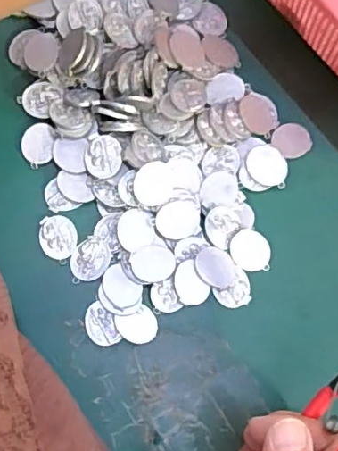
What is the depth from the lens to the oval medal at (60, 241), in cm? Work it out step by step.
Edge pixels: (58, 214), (58, 261)
True size across the view ≈ 2.7 cm
Size in the image = 261 - 214 = 47 px
Focal length ≈ 540 px
Distance from the camera = focal length * true size / size in the image = 540 * 2.7 / 47 = 31.0 cm
